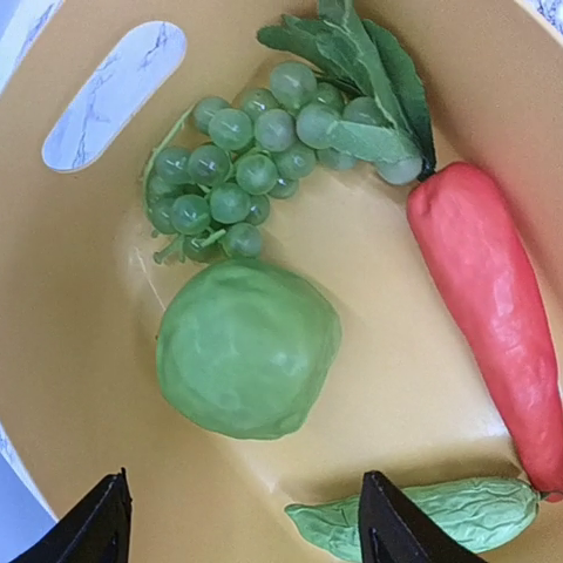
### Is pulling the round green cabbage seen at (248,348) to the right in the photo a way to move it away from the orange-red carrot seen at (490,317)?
No.

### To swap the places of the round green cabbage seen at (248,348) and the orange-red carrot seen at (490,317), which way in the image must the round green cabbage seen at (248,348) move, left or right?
Right.

